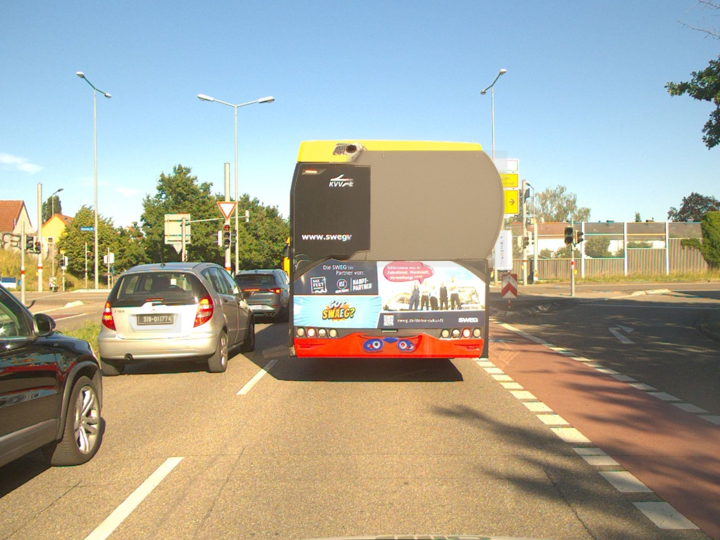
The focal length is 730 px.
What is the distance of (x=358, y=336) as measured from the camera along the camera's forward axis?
9055 millimetres

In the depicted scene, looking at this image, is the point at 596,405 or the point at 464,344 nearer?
the point at 596,405

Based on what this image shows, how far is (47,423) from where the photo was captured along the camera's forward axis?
17.1 feet

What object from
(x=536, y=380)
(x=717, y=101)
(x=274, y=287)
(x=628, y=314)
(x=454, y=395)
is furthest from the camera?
(x=628, y=314)

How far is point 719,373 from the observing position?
1059 cm

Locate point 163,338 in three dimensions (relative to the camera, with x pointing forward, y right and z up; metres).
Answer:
(10.37, -2.76, -0.92)

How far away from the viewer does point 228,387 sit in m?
9.43

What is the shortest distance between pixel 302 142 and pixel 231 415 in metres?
3.42

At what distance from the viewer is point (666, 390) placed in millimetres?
9033

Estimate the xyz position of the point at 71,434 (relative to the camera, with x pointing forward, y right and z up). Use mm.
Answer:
(5678, -2202, -1199)

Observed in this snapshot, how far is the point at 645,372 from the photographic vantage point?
1060 cm

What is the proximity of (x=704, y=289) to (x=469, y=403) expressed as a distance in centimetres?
3240

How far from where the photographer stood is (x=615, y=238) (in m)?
64.5

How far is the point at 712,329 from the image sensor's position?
16.7 meters

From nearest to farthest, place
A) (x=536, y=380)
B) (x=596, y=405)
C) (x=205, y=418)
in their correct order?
(x=205, y=418), (x=596, y=405), (x=536, y=380)

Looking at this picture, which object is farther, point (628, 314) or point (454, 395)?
point (628, 314)

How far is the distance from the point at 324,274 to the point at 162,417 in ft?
8.40

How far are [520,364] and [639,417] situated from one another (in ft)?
13.0

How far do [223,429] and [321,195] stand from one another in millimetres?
3190

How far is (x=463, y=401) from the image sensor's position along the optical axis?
8401 millimetres

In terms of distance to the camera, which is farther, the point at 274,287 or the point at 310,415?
the point at 274,287

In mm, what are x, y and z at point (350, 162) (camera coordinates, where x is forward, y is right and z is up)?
(9039, -112, 1269)

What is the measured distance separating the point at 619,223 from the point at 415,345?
60.1 m
